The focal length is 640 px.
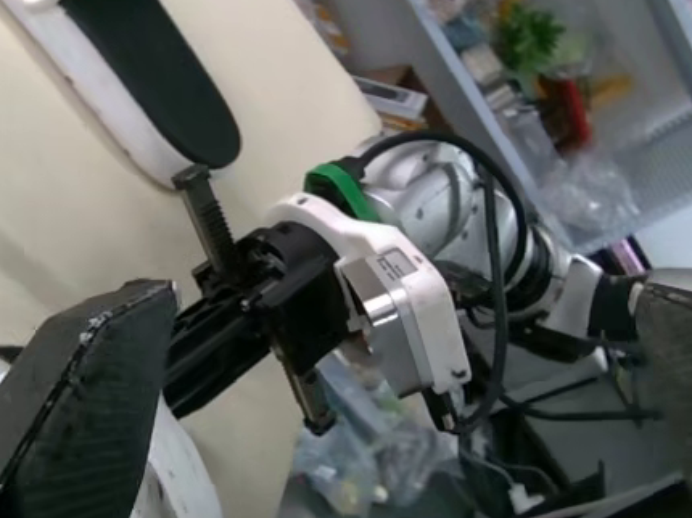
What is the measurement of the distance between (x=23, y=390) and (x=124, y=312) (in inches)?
0.74

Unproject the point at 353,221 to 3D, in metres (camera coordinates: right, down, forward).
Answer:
(0.003, -0.015, 0.247)

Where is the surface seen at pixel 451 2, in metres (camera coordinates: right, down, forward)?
(0.229, -0.559, 1.372)

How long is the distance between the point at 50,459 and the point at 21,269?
0.206 m

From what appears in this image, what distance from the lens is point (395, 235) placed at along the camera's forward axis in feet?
0.764

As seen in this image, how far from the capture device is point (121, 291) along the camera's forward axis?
0.096m

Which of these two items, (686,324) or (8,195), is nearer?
(686,324)

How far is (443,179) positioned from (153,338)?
0.215 m

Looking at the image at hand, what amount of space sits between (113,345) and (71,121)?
25.7 centimetres

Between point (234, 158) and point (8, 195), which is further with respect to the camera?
point (234, 158)

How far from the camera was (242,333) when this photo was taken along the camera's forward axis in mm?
236

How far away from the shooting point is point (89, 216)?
287mm

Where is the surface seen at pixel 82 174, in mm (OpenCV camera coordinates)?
(-123, -39, 294)

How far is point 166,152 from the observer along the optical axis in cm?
31.9

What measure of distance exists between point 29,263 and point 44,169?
0.049 meters

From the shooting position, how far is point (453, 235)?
0.301 meters

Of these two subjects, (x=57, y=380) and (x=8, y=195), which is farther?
(x=8, y=195)

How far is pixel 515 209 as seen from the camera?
1.103ft

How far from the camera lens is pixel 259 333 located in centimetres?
24.0

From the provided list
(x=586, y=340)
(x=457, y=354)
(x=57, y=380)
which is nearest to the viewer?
(x=57, y=380)

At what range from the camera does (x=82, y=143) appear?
0.991 ft

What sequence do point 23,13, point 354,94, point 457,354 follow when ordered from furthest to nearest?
point 354,94 → point 23,13 → point 457,354

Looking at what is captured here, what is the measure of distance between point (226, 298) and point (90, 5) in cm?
17.0
